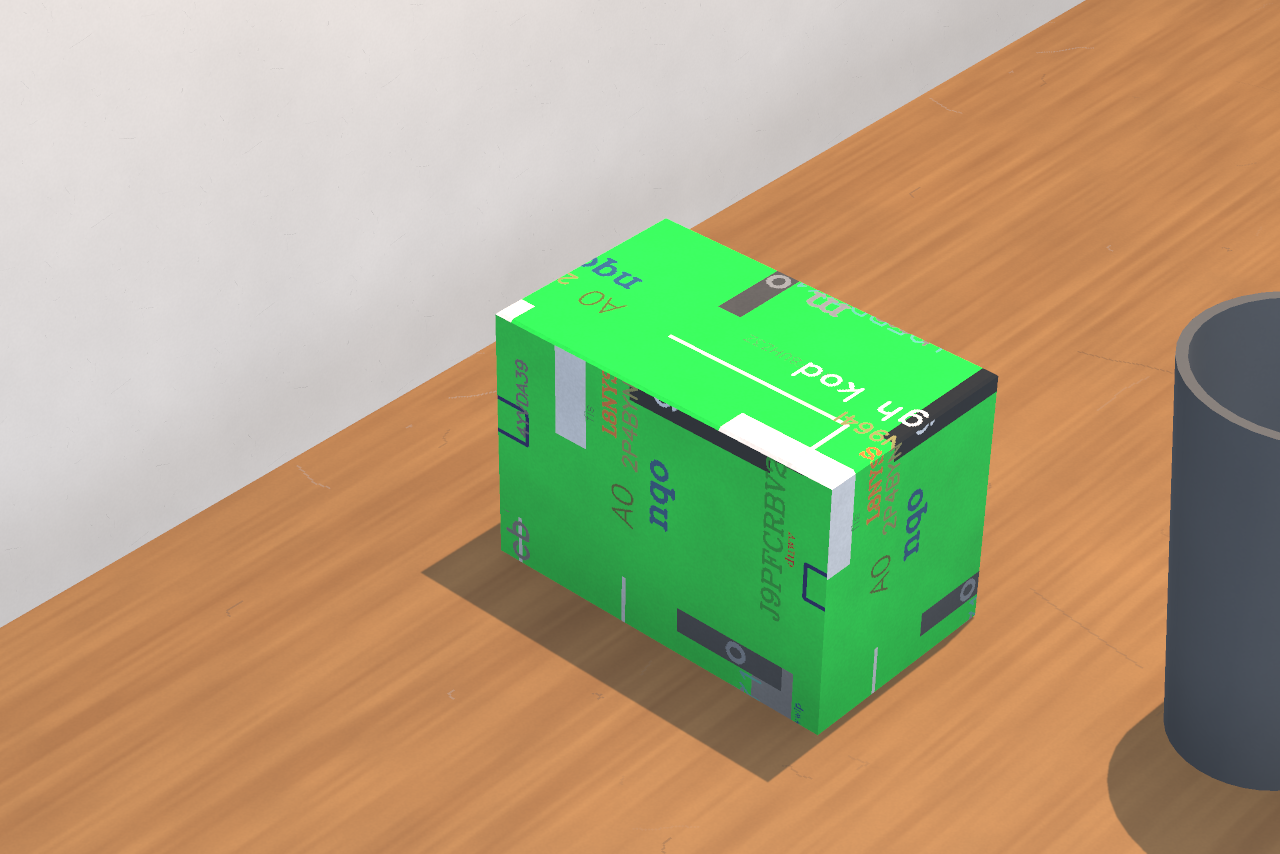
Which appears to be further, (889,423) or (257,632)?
(257,632)

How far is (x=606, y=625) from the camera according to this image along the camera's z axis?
0.77 meters

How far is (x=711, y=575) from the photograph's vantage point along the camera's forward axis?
732mm

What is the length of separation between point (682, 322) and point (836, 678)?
0.334 ft

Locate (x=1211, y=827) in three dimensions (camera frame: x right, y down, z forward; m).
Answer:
(0.142, 0.100, 0.705)

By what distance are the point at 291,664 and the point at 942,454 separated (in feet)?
0.60

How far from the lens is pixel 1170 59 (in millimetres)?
1040

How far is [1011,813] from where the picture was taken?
70.8cm

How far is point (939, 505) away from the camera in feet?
2.40

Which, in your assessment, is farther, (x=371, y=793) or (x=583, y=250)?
(x=583, y=250)

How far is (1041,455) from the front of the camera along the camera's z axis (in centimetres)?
83.4

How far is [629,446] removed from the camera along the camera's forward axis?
73.3cm

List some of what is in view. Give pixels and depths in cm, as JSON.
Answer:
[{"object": "box", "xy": [743, 468], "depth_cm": 70.5}]

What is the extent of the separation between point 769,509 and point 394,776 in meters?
0.12

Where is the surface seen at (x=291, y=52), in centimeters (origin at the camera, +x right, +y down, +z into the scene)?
(-10.0, -10.7, 80.9)

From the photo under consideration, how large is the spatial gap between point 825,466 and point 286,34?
22.1 centimetres

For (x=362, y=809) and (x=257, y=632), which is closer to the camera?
(x=362, y=809)

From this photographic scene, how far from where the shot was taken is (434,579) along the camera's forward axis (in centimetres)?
78.4
